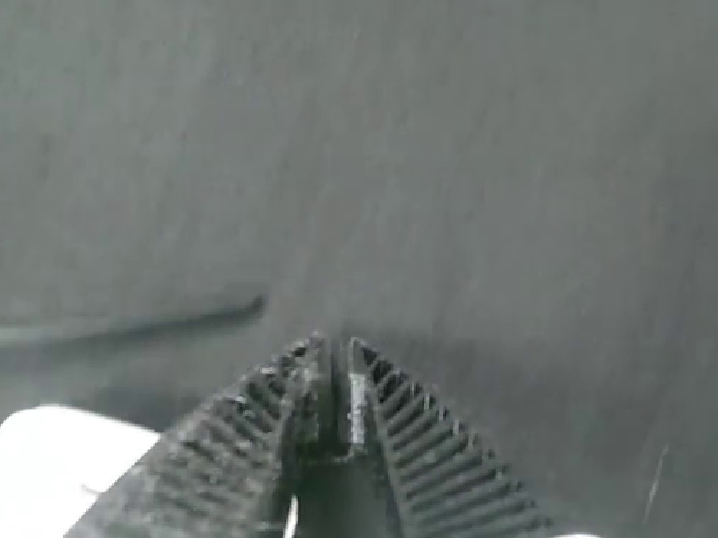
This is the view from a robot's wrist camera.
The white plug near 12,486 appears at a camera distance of 4.6 inches.
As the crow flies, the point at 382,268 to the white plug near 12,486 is 3.1 inches.
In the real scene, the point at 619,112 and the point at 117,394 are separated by 5.1 inches, point to point.
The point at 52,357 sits 5.3 inches from the camera.
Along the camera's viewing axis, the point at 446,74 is 5.9 inches out.
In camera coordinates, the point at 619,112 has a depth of 6.0 inches.
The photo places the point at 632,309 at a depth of 5.8 inches.
